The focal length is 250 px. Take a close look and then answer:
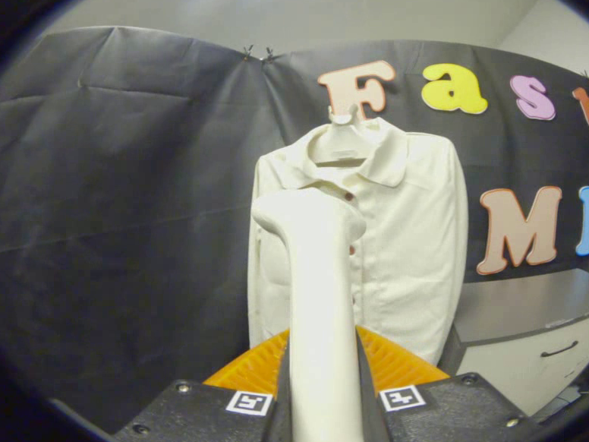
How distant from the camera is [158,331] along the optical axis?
19.09 inches

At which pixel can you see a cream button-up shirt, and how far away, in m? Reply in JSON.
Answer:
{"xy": [413, 246], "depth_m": 0.363}

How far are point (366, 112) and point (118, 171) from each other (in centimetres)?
72.1

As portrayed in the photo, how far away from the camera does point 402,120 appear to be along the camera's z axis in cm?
66.7

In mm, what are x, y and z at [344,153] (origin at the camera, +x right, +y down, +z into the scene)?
(87, -140, 425)

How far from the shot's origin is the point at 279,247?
0.453 meters

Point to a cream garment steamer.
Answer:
(319, 306)

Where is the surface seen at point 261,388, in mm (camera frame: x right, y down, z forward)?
(-16, 77, 78)

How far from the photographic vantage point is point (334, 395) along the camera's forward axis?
0.259 feet

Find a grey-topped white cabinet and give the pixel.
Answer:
(540, 336)

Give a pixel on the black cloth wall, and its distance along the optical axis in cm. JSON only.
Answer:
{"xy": [124, 230], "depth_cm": 45.9}

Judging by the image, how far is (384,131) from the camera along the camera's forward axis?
393 mm

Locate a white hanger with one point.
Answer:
[342, 140]

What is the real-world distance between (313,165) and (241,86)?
559 mm

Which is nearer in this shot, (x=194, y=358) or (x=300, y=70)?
(x=194, y=358)

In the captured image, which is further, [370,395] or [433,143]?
[433,143]

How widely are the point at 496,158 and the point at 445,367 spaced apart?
0.690 m

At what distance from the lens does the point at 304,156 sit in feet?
1.428

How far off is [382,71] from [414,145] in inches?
20.55

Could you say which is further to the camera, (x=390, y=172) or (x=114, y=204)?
(x=114, y=204)

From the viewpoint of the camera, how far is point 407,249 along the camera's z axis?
14.42 inches

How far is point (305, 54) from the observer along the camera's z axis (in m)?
0.779
